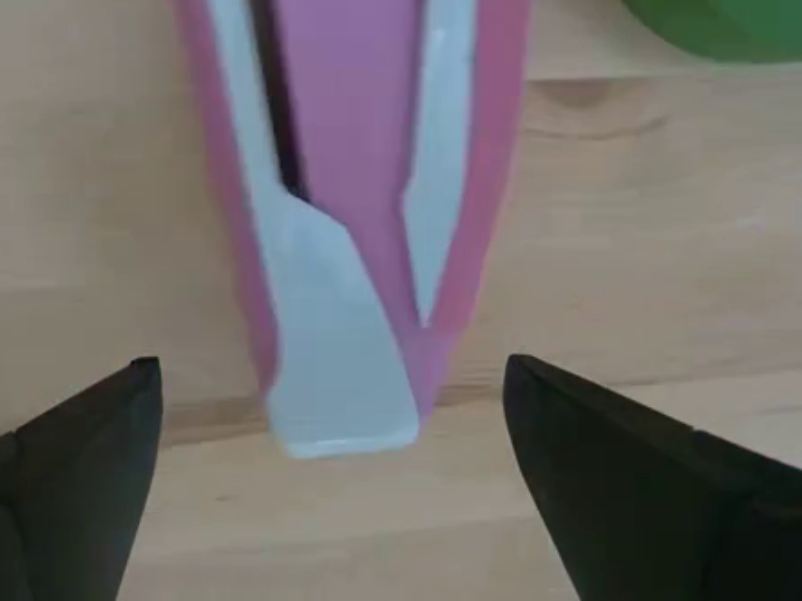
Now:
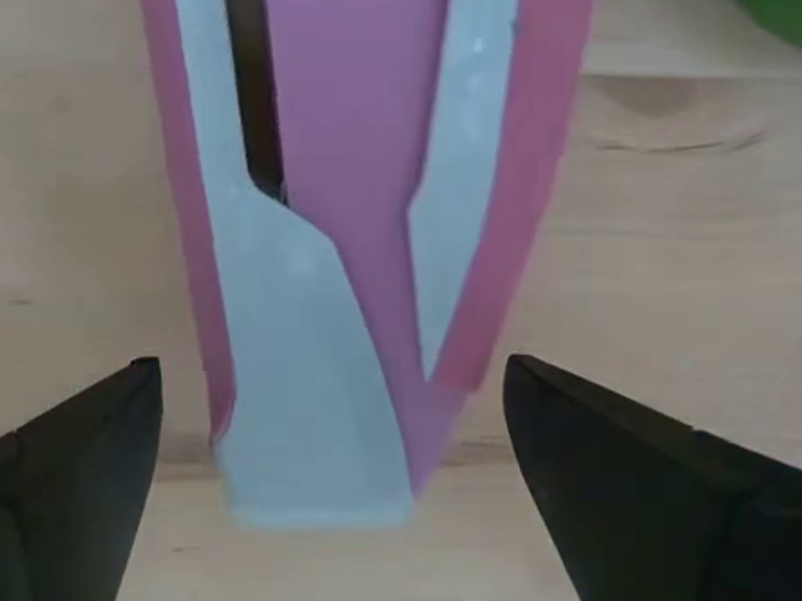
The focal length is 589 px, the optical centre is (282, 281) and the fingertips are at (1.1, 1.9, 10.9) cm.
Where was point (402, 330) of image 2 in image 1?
[403, 292]
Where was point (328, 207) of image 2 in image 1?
[341, 201]
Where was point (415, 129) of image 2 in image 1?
[403, 137]
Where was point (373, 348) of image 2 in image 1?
[382, 309]
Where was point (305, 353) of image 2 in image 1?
[330, 317]
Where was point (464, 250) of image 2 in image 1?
[446, 228]
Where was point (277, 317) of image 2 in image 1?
[309, 290]
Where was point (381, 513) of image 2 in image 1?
[396, 435]
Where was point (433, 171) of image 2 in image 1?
[420, 167]
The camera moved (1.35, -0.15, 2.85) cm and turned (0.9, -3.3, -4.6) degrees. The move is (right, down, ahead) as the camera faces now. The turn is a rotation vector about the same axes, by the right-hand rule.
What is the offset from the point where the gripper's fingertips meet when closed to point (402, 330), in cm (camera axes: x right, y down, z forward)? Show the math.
Match in image 1: (403, 292)
Lens distortion: small
Without the rotation = (403, 292) rotated by (-0.9, 3.3, 4.6) degrees = (437, 313)
Parallax in x = 437 - 402 = 35 px
Pixels from centre = 437 - 282 = 155 px
Depth = (focal length · move right - pixels from centre · move ahead) / parallax = (589 · 1.35 - 155 · 2.85) / 35 = (795.15 - 441.75) / 35 = 353.4 / 35 = 10.1 cm
Right of the camera = (x - centre x) · depth / focal length = (402 - 282) · 10.1 / 589 = 2.1 cm
Down from the camera = (y - centre y) · depth / focal length = (330 - 281) · 10.1 / 589 = 0.8 cm
From the fingertips = (right, down, depth) - fingertips = (2.1, 0.8, 10.1) - (1.1, 1.9, 10.9) = (1.0, -1.1, -0.8) cm
Between the fingers? maybe
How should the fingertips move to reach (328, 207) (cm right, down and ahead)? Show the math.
Match in image 1: (341, 201)
Lens distortion: small
Without the rotation = (341, 201) rotated by (-0.9, 3.3, 4.6) degrees = (381, 216)
Parallax in x = 381 - 328 = 53 px
Pixels from centre = 381 - 282 = 99 px
Depth = (focal length · move right - pixels from centre · move ahead) / parallax = (589 · 1.35 - 99 · 2.85) / 53 = (795.15 - 282.15) / 53 = 513 / 53 = 9.7 cm
Right of the camera = (x - centre x) · depth / focal length = (328 - 282) · 9.7 / 589 = 0.8 cm
Down from the camera = (y - centre y) · depth / focal length = (207 - 281) · 9.7 / 589 = -1.2 cm
From the fingertips = (right, down, depth) - fingertips = (0.8, -1.2, 9.7) - (1.1, 1.9, 10.9) = (-0.3, -3.1, -1.2) cm
Between the fingers? no
